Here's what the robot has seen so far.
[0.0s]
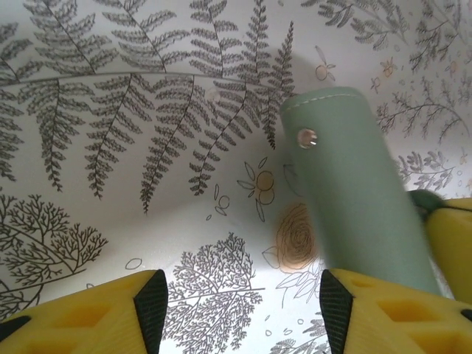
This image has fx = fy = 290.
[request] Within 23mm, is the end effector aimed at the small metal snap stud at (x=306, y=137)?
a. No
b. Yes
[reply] a.
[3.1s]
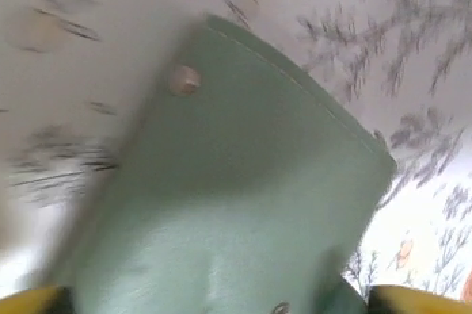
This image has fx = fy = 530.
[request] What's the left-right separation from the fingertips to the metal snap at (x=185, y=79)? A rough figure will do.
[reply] left by 7mm
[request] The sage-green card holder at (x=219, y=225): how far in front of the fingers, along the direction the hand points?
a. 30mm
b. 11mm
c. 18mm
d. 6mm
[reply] a.
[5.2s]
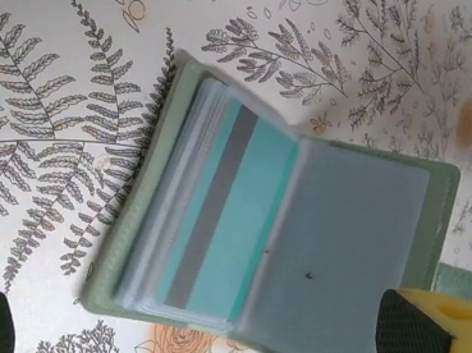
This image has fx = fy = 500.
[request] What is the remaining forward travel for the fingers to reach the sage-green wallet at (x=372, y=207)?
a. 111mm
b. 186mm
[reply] a.
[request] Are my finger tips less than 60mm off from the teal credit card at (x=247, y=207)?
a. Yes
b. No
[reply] b.
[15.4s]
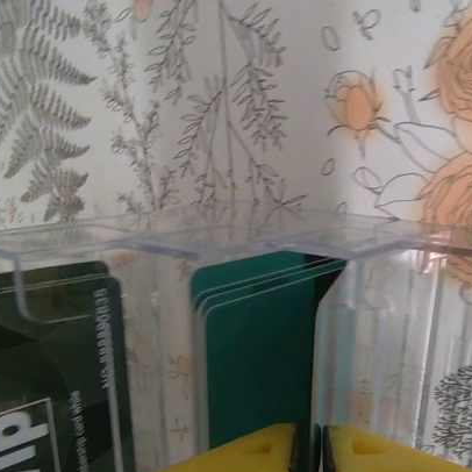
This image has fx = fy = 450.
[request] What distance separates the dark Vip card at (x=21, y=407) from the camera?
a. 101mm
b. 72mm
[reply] a.
